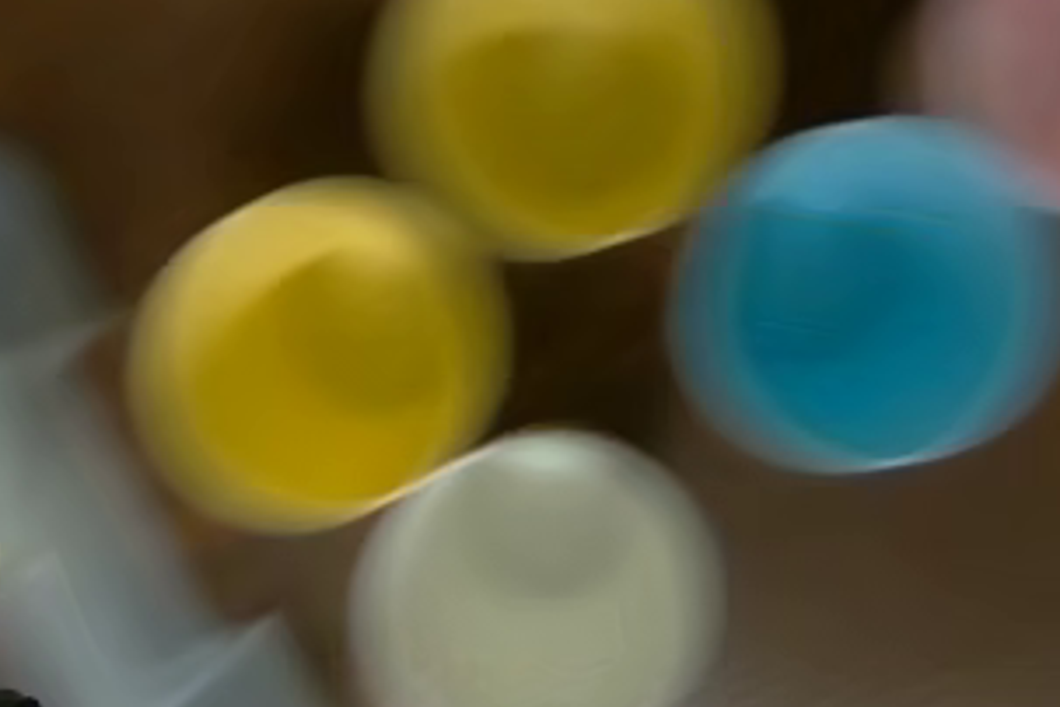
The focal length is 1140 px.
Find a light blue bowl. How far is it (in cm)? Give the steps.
Location: (872, 316)
Endpoints: (874, 120), (874, 467)
Apparent size = 467 - 120 = 347 px
Physical size ≈ 7.7 cm
Depth = focal length · physical size / apparent size = 1140 · 7.7 / 347 = 25.3 cm
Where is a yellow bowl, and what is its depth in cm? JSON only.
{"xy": [568, 96], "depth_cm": 27.1}
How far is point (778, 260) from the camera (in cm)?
27.5
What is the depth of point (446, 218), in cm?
26.9
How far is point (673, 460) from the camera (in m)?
0.34
